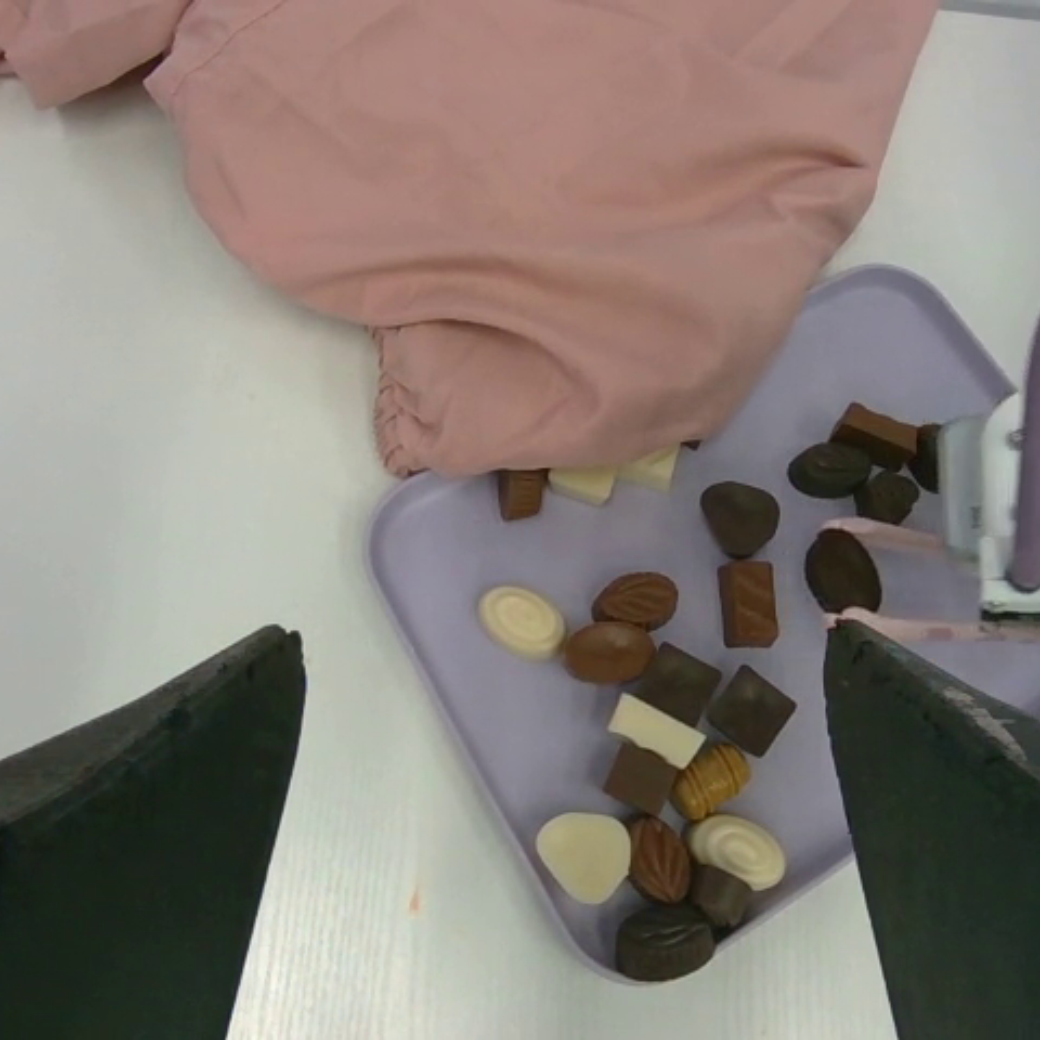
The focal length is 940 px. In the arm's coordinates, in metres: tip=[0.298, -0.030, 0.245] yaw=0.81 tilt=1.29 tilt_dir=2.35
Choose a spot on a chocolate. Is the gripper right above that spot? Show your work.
Chocolate: at (739, 508)
Where the gripper would land: (519, 807)
Error right in the picture ≈ 0.090 m
Error up in the picture ≈ 0.119 m
Picture right, in the arm's axes = (cos(yaw), sin(yaw)) = (cos(0.81), sin(0.81)) = (0.689, 0.724)
Picture up, in the arm's axes = (-sin(yaw), cos(yaw)) = (-0.724, 0.689)
Move = error right · picture right + error up · picture up = 0.090 · (0.689, 0.724) + 0.119 · (-0.724, 0.689) = (-0.024, 0.147) m
Goal = tip + move = (0.298, -0.030) + (-0.024, 0.147) = (0.274, 0.117) m
Length of the move = √((-0.024)² + 0.147²) = 0.149 m
Lined up (within 0.02 m)? 0.149 ≥ 0.02, so no
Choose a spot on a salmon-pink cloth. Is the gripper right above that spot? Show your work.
Salmon-pink cloth: at (549, 183)
Where the gripper would land: (519, 807)
Error right in the picture ≈ 0.008 m
Error up in the picture ≈ 0.262 m
Picture right, in the arm's axes = (cos(yaw), sin(yaw)) = (cos(0.81), sin(0.81)) = (0.689, 0.724)
Picture up, in the arm's axes = (-sin(yaw), cos(yaw)) = (-0.724, 0.689)
Move = error right · picture right + error up · picture up = 0.008 · (0.689, 0.724) + 0.262 · (-0.724, 0.689) = (-0.184, 0.186) m
Goal = tip + move = (0.298, -0.030) + (-0.184, 0.186) = (0.114, 0.156) m
Length of the move = √((-0.184)² + 0.186²) = 0.262 m
Lined up (within 0.02 m)? 0.262 ≥ 0.02, so no
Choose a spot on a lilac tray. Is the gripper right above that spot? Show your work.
Lilac tray: at (880, 347)
Where the gripper would land: (519, 807)
Error right in the picture ≈ 0.173 m
Error up in the picture ≈ 0.214 m
Picture right, in the arm's axes = (cos(yaw), sin(yaw)) = (cos(0.81), sin(0.81)) = (0.689, 0.724)
Picture up, in the arm's axes = (-sin(yaw), cos(yaw)) = (-0.724, 0.689)
Move = error right · picture right + error up · picture up = 0.173 · (0.689, 0.724) + 0.214 · (-0.724, 0.689) = (-0.036, 0.273) m
Goal = tip + move = (0.298, -0.030) + (-0.036, 0.273) = (0.262, 0.243) m
Length of the move = √((-0.036)² + 0.273²) = 0.275 m
Lined up (within 0.02 m)? 0.275 ≥ 0.02, so no
